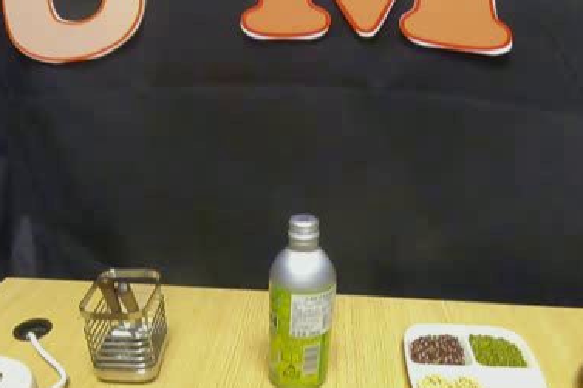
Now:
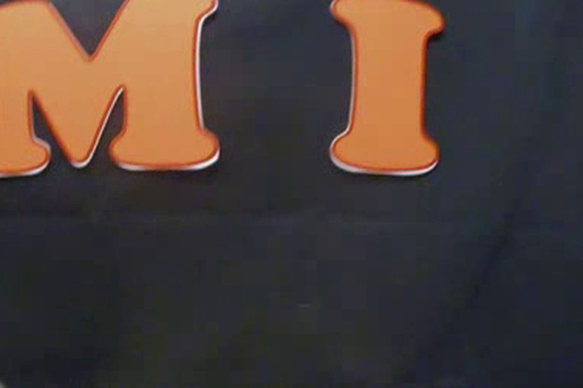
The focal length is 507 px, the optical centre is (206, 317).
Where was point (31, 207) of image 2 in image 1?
[297, 77]
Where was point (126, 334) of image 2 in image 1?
[394, 224]
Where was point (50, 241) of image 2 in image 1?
[321, 116]
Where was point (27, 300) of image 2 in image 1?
[283, 181]
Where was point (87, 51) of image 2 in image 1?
out of view
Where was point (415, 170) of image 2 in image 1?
out of view
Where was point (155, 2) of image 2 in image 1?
out of view
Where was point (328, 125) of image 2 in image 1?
out of view
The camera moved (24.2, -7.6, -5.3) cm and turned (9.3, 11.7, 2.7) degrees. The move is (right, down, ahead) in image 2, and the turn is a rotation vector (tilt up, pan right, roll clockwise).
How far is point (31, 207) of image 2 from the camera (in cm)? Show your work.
In image 1: (297, 77)
Lens distortion: too large to triangulate
Depth by eye: about 70.3 cm
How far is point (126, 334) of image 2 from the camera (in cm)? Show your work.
In image 1: (394, 224)
Lens distortion: too large to triangulate
Depth by eye: about 77.9 cm
